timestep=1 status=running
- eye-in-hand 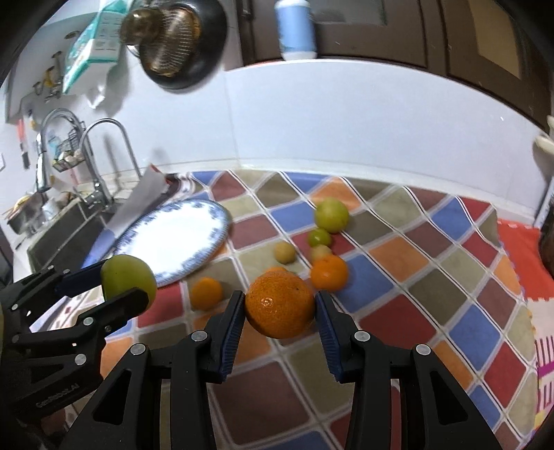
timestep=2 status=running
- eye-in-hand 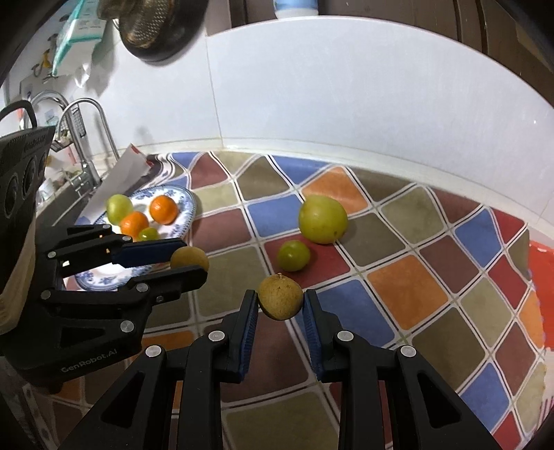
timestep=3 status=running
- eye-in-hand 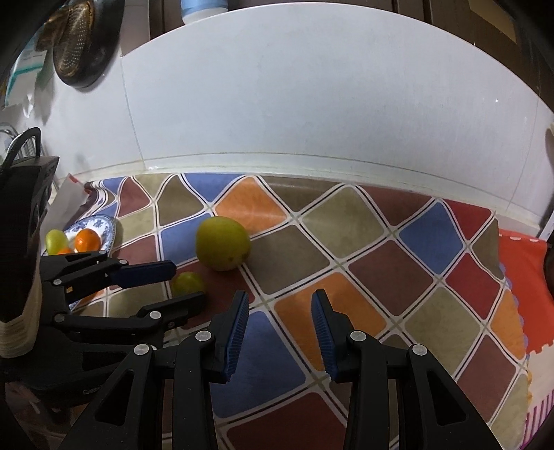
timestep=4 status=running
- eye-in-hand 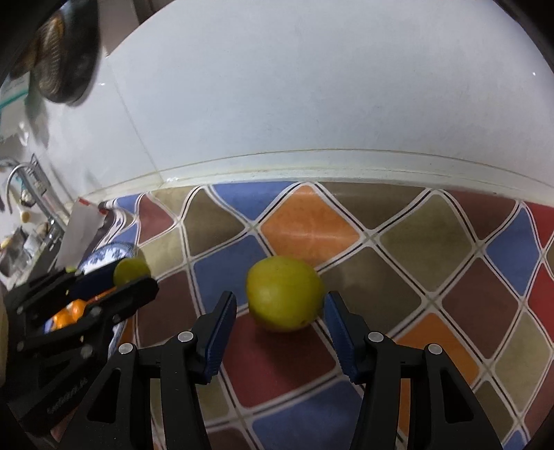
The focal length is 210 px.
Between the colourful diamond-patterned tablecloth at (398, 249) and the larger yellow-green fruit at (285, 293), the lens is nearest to the larger yellow-green fruit.
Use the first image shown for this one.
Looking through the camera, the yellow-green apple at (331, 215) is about 275 millimetres away.
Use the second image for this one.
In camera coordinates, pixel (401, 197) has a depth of 231 millimetres.
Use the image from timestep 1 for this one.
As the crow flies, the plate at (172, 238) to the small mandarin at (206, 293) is 163 millimetres.
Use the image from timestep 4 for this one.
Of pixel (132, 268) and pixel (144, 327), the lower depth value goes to pixel (132, 268).
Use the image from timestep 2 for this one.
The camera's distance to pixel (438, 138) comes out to 193 millimetres.
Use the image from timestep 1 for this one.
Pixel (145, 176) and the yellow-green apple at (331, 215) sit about 416 millimetres from each other.
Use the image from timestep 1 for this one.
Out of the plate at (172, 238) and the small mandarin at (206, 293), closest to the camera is the small mandarin.
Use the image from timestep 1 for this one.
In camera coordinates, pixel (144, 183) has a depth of 408 millimetres.
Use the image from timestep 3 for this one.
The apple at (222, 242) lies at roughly 166 millimetres from the camera.
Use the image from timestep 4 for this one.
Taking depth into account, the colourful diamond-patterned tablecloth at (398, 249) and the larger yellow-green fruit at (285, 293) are 105 millimetres apart.
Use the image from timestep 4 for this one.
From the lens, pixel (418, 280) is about 136 millimetres away.
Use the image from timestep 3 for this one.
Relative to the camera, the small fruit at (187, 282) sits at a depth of 156 millimetres.
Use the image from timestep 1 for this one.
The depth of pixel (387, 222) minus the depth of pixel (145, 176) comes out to -97 millimetres.
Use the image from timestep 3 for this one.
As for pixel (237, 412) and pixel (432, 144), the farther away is pixel (432, 144).
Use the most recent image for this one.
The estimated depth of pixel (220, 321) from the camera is 89 millimetres.
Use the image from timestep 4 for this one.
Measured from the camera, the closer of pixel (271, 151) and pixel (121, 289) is pixel (121, 289).
